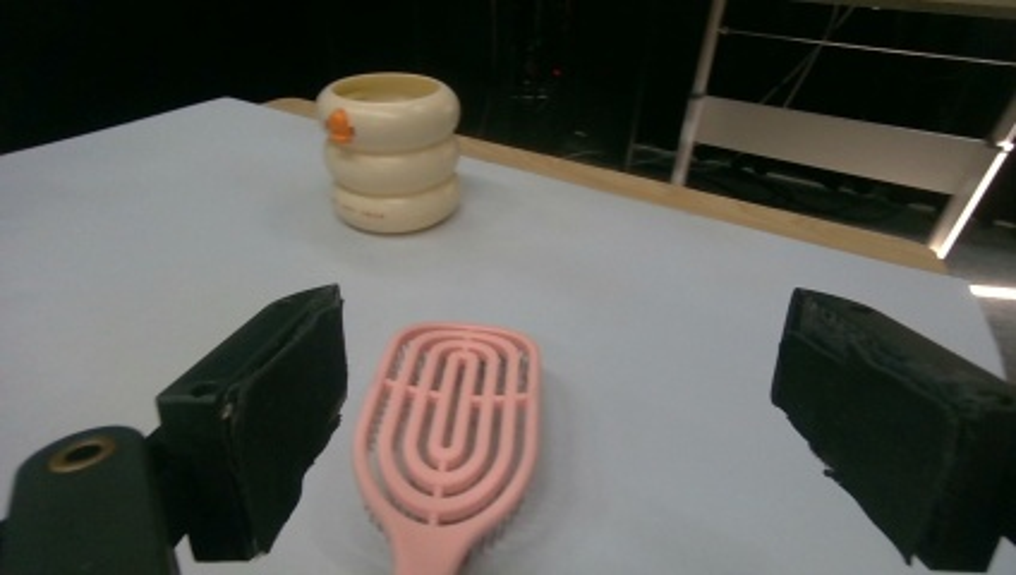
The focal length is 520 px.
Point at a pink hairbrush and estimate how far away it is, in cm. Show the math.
Location: (446, 446)
Opposite edges: (355, 449), (535, 449)
Size in the image = 535 − 355 = 180 px
Physical size ≈ 6.8 cm
Depth = focal length × physical size / size in the image = 520 × 6.8 / 180 = 19.6 cm
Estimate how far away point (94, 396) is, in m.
0.259
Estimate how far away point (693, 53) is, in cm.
176.9
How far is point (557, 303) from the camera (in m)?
0.335
